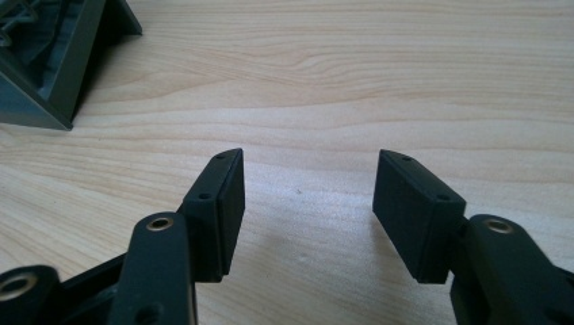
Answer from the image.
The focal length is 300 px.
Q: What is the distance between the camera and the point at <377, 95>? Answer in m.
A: Around 0.150m.
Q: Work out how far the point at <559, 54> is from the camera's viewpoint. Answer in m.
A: I'd estimate 0.144m.
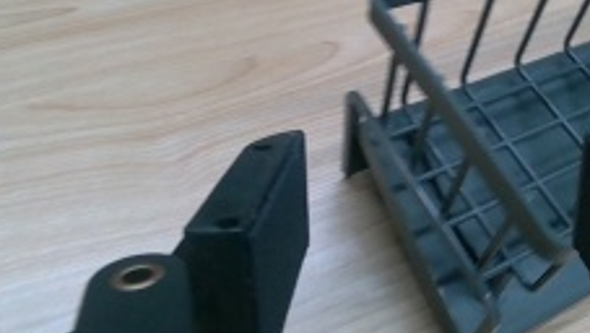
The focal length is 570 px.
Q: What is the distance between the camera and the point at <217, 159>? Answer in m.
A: Around 0.249m.
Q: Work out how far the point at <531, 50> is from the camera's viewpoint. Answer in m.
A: I'd estimate 0.287m.
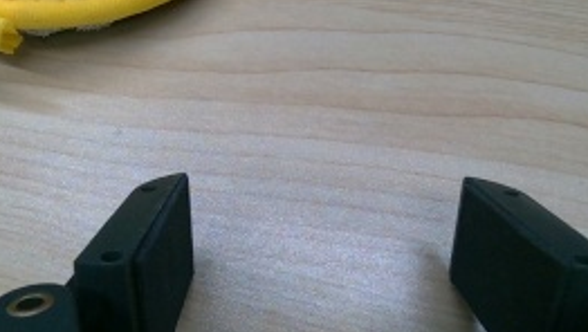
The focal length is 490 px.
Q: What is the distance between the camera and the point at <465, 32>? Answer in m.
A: Around 0.154m.
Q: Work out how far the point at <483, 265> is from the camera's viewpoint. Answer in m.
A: I'd estimate 0.085m.
